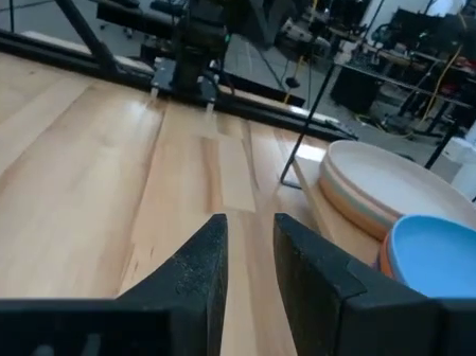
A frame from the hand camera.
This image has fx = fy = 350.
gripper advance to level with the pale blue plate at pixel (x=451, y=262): 14.3 centimeters
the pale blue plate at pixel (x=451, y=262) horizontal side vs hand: Right
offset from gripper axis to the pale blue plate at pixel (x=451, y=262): 18.0 centimeters right, then 11.8 centimeters down
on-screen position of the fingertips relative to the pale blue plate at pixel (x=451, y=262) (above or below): Above
